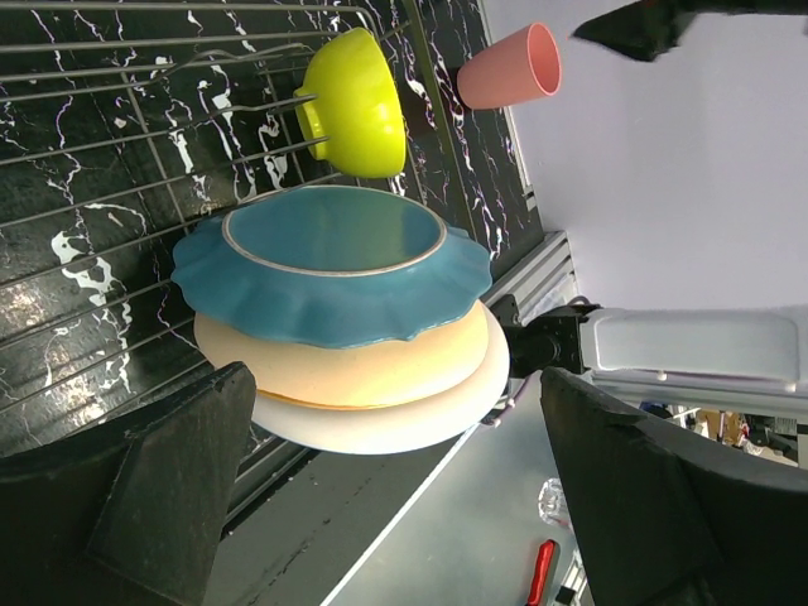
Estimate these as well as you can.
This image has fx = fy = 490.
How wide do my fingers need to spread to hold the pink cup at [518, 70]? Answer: I'd estimate 0.07m.
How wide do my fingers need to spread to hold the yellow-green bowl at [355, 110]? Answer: Looks like 0.08m.
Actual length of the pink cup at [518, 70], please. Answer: 0.12m or so.
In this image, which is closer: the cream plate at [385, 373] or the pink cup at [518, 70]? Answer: The cream plate sits closer.
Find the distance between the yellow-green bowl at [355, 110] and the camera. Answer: About 0.34m.
